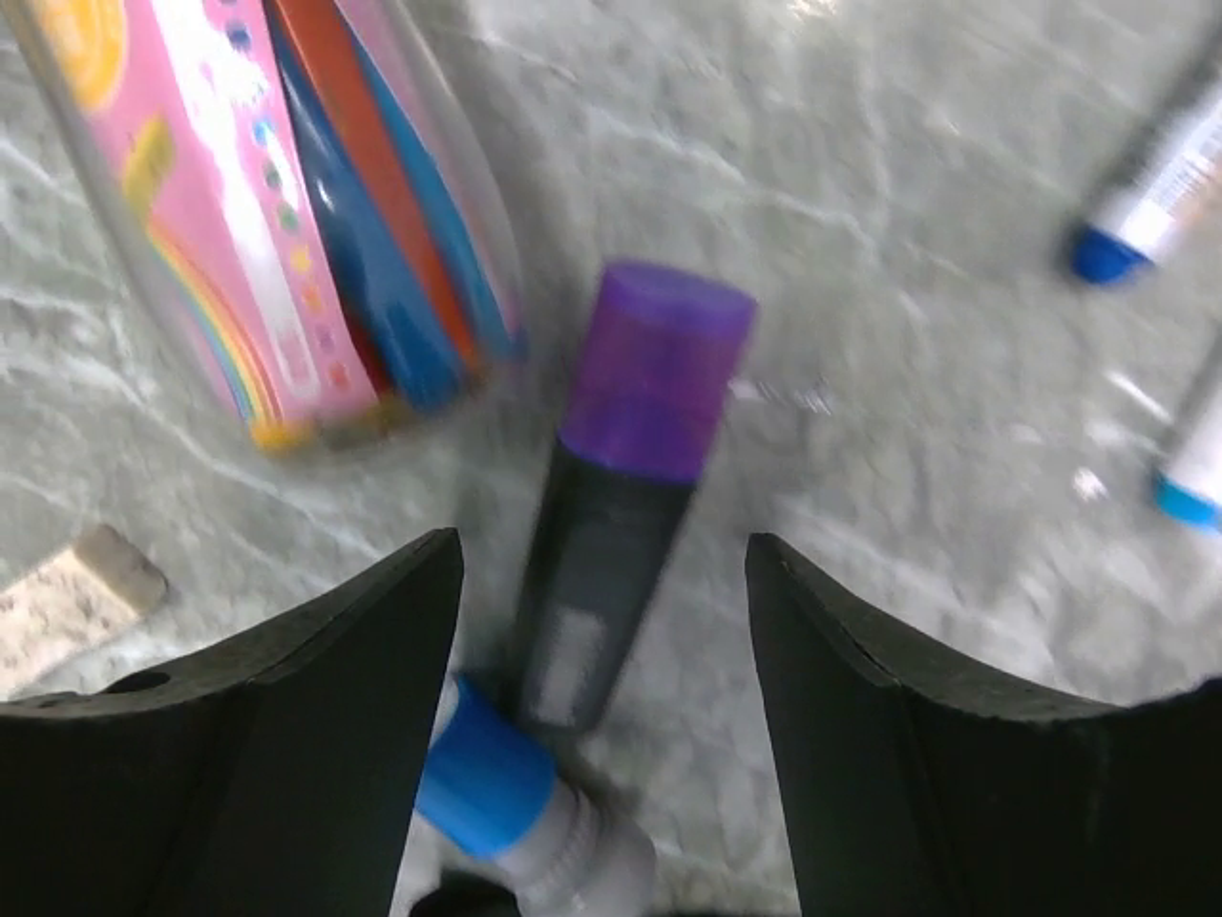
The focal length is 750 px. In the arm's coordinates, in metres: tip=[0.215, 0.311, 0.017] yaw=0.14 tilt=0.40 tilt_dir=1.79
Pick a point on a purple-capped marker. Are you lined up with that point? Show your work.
Purple-capped marker: at (669, 335)
Spot straight below the gripper: (598, 547)
Error right in the picture ~ 0.013 m
Error up in the picture ~ 0.048 m
Picture right, in the arm's axes = (cos(yaw), sin(yaw)) = (cos(0.14), sin(0.14)) = (0.990, 0.140)
Picture up, in the arm's axes = (-sin(yaw), cos(yaw)) = (-0.140, 0.990)
Move = error right * picture right + error up * picture up = 0.013 * (0.990, 0.140) + 0.048 * (-0.140, 0.990) = (0.006, 0.049) m
Goal = tip + move = (0.215, 0.311) + (0.006, 0.049) = (0.221, 0.360) m
Distance to move = sqrt(0.006**2 + 0.049**2) = 0.049 m
Lined up (within 0.02 m)? 0.049 >= 0.02, so no
